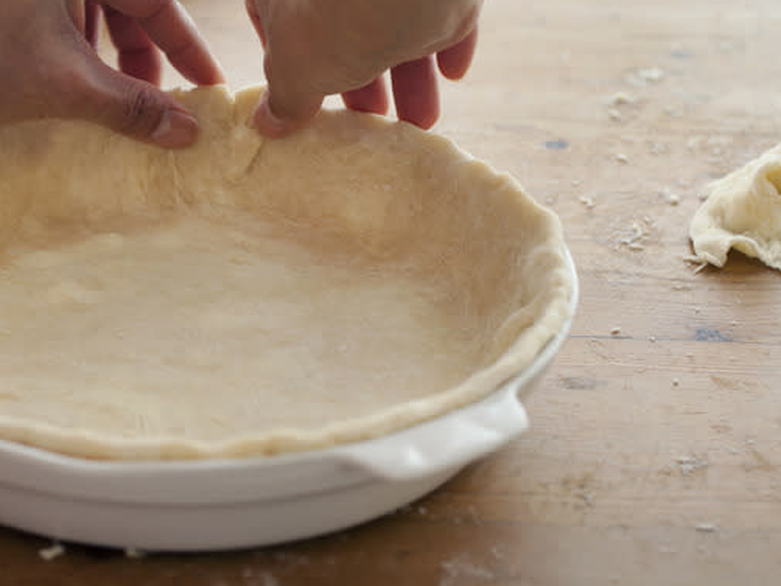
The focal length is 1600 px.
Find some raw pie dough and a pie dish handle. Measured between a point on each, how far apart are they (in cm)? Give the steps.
Raw pie dough: pixel (181, 282), depth ~ 63.4 cm
Pie dish handle: pixel (444, 440), depth ~ 48.8 cm
Difference across the image ~ 9.5 cm
Depth difference = 63.4 - 48.8 = 14.6 cm
Distance = sqrt(difference across the image**2 + depth difference**2) = sqrt(9.5**2 + 14.6**2) = 17.4 cm
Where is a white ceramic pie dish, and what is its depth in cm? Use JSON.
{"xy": [171, 487], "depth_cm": 47.9}
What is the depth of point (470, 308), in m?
0.601
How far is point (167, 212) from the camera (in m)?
0.680
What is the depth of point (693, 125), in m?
0.782
